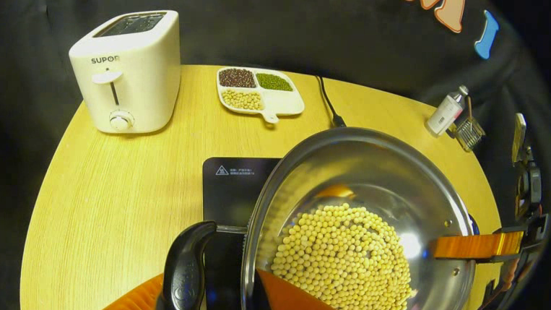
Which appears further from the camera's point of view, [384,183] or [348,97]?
[348,97]

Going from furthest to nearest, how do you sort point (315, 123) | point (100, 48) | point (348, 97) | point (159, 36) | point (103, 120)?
point (348, 97)
point (315, 123)
point (103, 120)
point (159, 36)
point (100, 48)

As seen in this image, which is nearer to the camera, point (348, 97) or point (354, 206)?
point (354, 206)

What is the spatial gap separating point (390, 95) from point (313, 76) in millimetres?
283

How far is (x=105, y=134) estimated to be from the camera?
0.923 feet

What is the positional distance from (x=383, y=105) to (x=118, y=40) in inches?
24.06

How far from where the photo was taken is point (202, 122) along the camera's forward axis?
0.349m

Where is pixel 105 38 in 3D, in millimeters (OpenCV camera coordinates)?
(-194, -175, 194)

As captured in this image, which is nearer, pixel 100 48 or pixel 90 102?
pixel 100 48

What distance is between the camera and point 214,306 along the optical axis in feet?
0.481

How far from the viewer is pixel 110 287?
6.07 inches

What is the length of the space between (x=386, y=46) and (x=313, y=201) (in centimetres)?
52.4

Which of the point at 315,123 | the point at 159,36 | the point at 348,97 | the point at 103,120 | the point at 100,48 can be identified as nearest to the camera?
the point at 100,48

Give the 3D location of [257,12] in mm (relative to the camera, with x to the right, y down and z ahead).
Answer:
(-13, -335, 396)

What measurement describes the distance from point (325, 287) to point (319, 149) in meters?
0.145

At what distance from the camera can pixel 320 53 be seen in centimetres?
50.2

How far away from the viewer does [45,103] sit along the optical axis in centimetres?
32.8

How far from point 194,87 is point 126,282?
38.8 cm

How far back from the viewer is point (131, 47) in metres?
0.198

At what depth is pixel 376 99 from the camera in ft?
1.930

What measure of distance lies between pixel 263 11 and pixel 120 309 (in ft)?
1.762

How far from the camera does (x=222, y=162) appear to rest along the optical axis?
0.800ft

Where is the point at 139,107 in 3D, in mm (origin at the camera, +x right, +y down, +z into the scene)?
(-176, -77, 264)
